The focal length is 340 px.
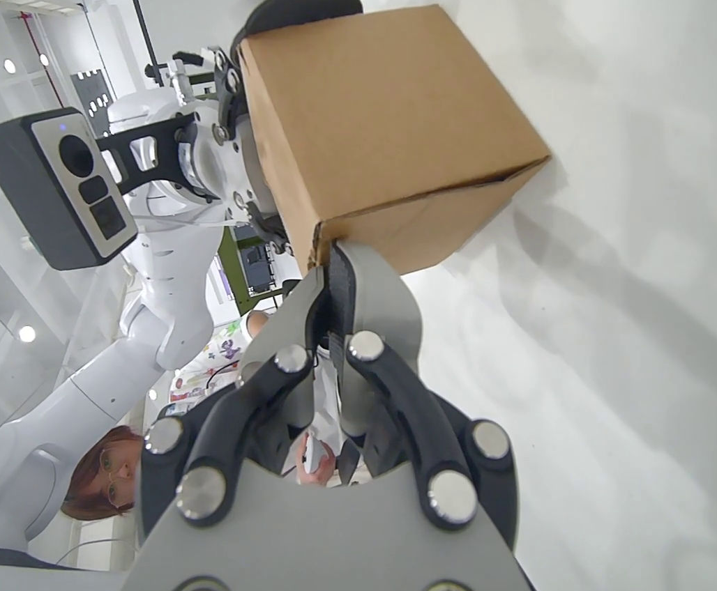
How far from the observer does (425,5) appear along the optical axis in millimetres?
117

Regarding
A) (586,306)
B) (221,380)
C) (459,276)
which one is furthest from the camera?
(221,380)

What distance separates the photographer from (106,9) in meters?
4.214

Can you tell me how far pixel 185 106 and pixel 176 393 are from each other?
0.825 m

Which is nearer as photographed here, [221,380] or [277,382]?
[277,382]

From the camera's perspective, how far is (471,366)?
0.210 meters

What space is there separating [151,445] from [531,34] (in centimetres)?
14.9

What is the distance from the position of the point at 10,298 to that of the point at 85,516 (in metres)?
4.944

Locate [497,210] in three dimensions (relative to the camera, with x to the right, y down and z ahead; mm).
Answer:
(56, -35, 133)

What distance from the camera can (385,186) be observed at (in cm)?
9.6

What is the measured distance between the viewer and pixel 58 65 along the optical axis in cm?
456.1

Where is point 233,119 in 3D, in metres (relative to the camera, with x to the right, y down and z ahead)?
(-0.063, -0.087, 0.152)

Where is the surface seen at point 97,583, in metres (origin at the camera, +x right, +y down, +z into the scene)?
(-0.247, 0.278, 0.300)

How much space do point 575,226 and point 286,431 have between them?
0.108 meters

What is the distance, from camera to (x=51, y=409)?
398mm

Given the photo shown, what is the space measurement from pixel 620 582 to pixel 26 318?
234.78 inches

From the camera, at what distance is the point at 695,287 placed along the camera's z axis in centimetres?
8.1

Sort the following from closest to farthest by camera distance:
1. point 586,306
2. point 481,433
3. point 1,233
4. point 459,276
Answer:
1. point 481,433
2. point 586,306
3. point 459,276
4. point 1,233

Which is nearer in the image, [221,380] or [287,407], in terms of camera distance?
[287,407]

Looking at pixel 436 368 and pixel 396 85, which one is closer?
pixel 396 85

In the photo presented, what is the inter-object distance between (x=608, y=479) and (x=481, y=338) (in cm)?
7.9

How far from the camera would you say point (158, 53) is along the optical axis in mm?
1104

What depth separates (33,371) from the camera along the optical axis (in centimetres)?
401.3
